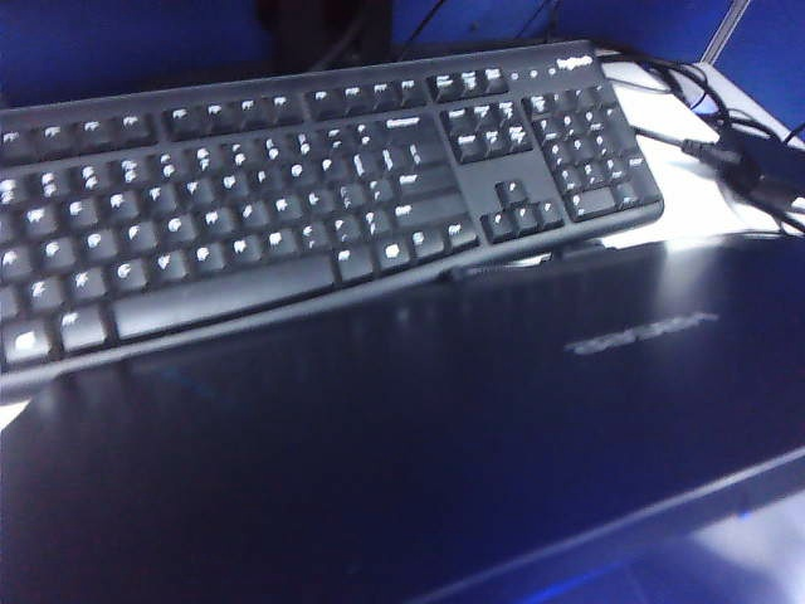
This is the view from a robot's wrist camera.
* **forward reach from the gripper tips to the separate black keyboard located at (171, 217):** 22.4 centimeters
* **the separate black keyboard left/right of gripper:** left
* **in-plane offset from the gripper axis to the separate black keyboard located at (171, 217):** left by 12.2 centimeters, then down by 2.9 centimeters
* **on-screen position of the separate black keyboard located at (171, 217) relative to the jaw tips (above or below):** above
